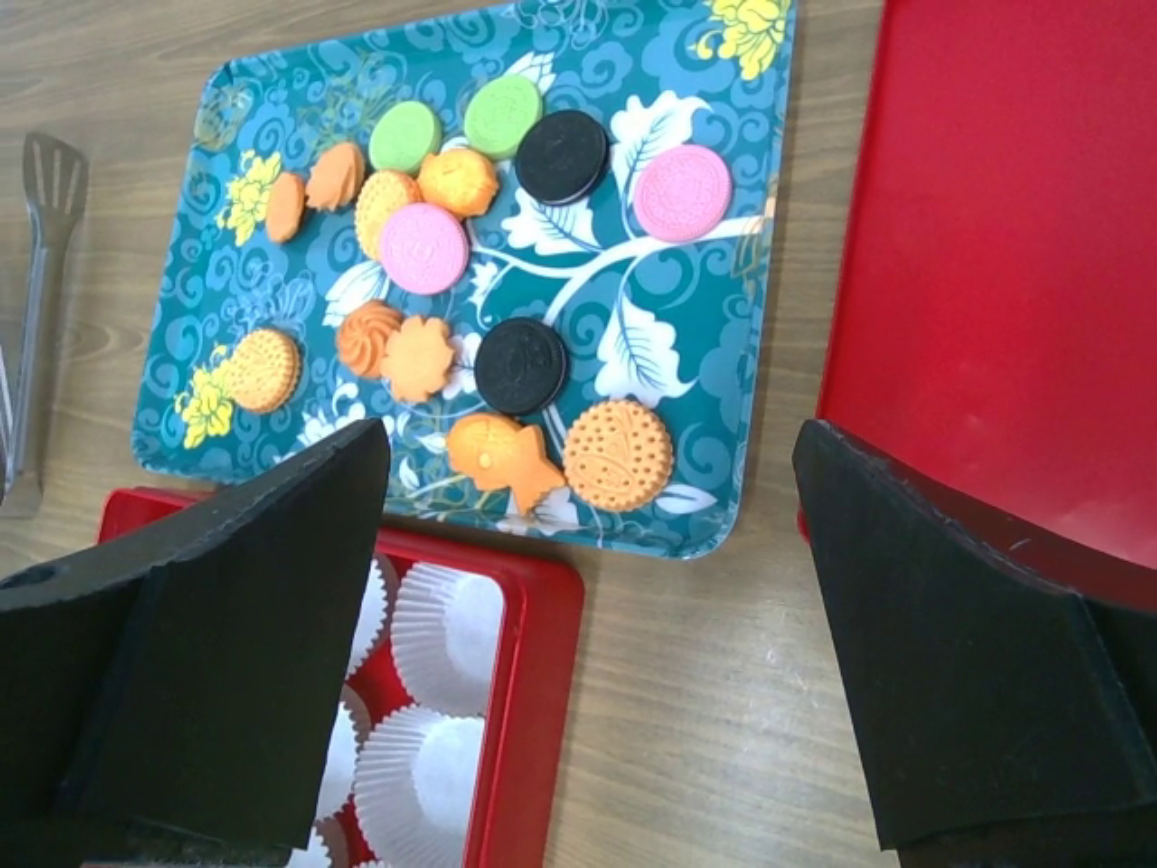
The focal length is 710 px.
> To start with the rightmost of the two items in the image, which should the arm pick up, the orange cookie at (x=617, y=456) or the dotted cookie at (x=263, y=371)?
The orange cookie
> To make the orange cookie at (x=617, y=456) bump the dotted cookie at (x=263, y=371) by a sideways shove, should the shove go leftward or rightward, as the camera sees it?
Leftward
